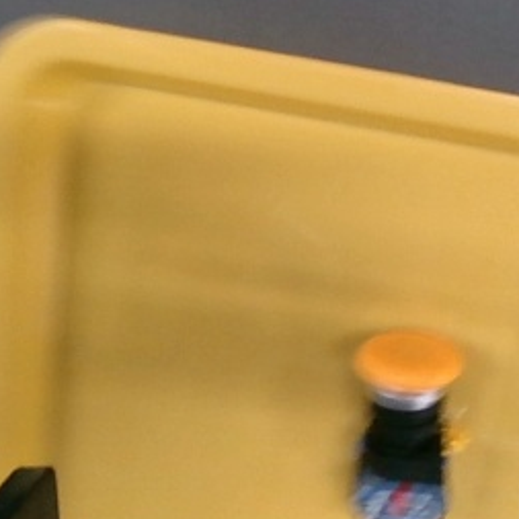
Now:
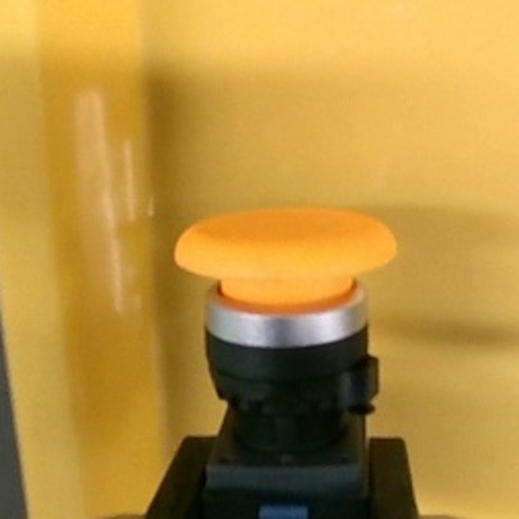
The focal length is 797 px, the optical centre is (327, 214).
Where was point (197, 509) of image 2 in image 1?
on the gripper
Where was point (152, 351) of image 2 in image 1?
[45, 397]
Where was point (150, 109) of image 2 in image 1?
[59, 265]
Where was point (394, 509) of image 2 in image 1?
on the gripper
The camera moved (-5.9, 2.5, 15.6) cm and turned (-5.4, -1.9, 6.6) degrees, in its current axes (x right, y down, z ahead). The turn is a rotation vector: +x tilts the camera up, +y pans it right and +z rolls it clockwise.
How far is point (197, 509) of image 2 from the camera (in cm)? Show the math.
In image 1: it moves with the camera, so can't triangulate
Depth: about 13.8 cm
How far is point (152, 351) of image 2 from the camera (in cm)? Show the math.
In image 1: (45, 397)
Lens distortion: small
Corrected for the turn = (45, 397) rotated by (5.4, 1.9, -6.6) degrees = (97, 347)
Disparity in x = 97 - 152 = -55 px
Pixels from centre = 97 - 327 = -230 px
Depth = (focal length * move right - pixels from centre * move ahead) / disparity = (797 * (-5.9) - (-230) * 15.6) / (-55) = (-4702.3 - (-3588)) / (-55) = -1114.3 / (-55) = 20.3 cm
